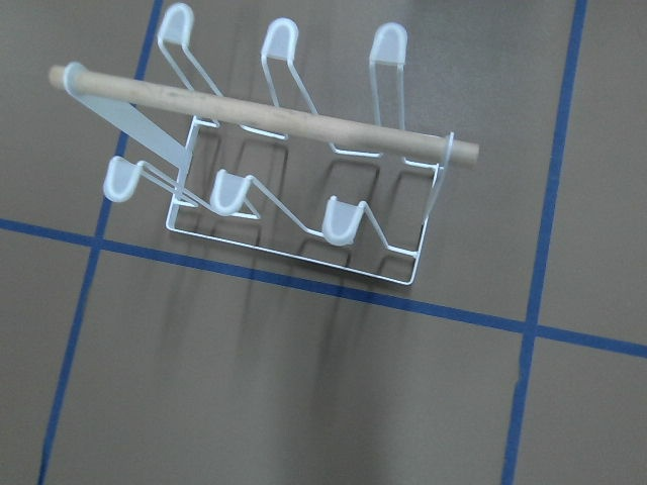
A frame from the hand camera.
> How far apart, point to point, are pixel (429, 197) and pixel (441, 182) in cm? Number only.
1.7
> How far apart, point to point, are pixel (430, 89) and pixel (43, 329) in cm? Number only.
42.5
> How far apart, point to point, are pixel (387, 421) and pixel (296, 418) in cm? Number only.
7.8
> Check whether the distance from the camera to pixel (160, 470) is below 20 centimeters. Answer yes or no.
no
